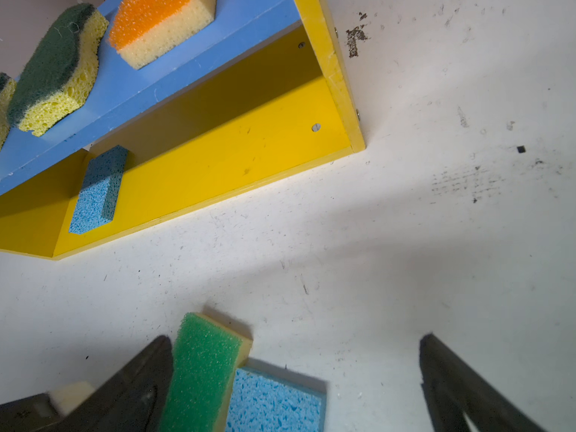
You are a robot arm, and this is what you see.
**Making a two-panel strip of the blue sponge near 95,205 and the bright green sponge near 211,351 arranged as they are in the photo, which panel goes on the left, the blue sponge near 95,205 or the bright green sponge near 211,351?**
the blue sponge

**In image pixel coordinates, with x growing rightward, does the blue sponge near 95,205 have a smaller x value than the bright green sponge near 211,351?**
yes

**Trimming the image from the top edge downward, which of the orange sponge near 166,10 or the bright green sponge near 211,351 stays visible longer?**
the bright green sponge

**If the photo is rotated 90 degrees clockwise, which ends up farther right: the blue sponge near 95,205 or the bright green sponge near 211,351?**
the blue sponge

